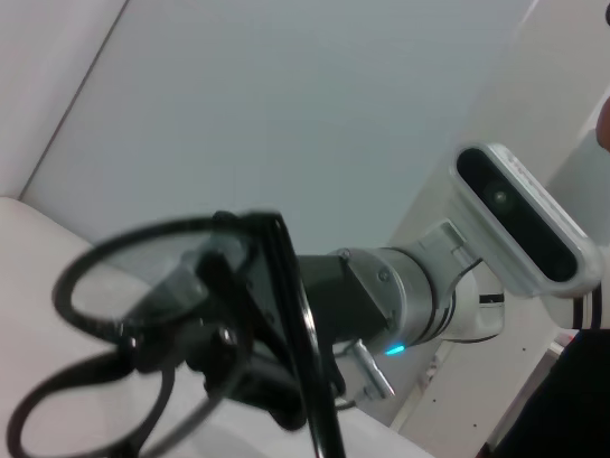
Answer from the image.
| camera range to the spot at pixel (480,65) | 73 centimetres |
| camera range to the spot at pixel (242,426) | 57 centimetres |
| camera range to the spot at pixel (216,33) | 75 centimetres |
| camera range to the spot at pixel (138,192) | 78 centimetres |
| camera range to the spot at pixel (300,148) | 75 centimetres |
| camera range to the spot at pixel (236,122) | 76 centimetres |
